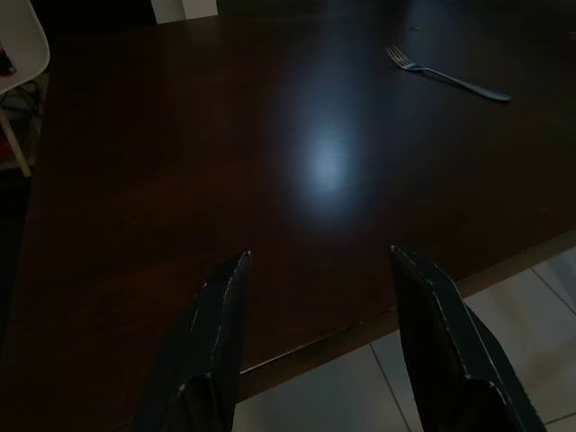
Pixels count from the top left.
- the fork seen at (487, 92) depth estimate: 0.397 m
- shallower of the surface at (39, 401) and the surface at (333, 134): The surface at (39, 401)
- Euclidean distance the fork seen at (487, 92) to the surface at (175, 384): 0.438 m
